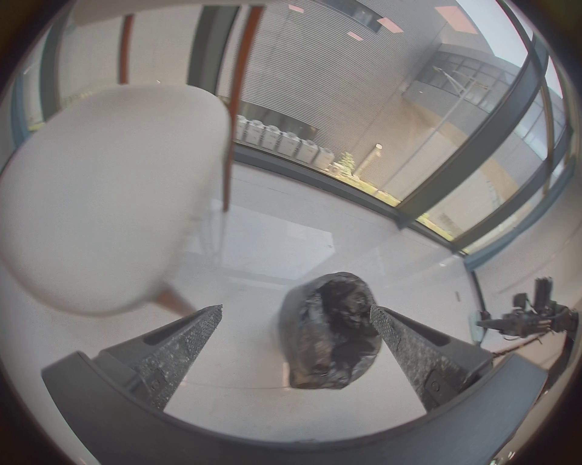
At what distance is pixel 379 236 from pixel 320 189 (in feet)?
1.669

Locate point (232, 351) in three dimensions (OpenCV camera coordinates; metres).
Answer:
(-0.170, 0.344, 0.374)

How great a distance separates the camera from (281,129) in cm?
71.9

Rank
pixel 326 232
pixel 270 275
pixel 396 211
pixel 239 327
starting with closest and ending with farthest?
1. pixel 239 327
2. pixel 270 275
3. pixel 326 232
4. pixel 396 211

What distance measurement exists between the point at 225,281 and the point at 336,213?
27.58 inches

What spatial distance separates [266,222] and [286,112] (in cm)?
54.2

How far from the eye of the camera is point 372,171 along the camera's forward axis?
2.983 ft

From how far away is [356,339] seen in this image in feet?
1.020

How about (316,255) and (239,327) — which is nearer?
(239,327)

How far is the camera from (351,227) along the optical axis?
0.896 meters

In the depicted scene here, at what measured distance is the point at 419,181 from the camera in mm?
929

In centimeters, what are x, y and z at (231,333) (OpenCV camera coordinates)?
(-17.6, 29.8, 40.0)

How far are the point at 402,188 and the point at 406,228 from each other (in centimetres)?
45.3

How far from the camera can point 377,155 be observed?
0.812 meters

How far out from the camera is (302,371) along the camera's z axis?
0.707 ft

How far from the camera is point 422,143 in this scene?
69.2 cm

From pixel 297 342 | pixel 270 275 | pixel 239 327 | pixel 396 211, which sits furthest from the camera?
pixel 396 211

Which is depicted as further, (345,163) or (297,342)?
(345,163)

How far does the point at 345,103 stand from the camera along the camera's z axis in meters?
0.590

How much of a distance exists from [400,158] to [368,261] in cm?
67.8

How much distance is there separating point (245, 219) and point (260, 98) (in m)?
0.572

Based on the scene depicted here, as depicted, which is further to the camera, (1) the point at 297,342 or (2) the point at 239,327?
(2) the point at 239,327

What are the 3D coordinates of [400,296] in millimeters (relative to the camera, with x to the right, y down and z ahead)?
(645, 372, 773)
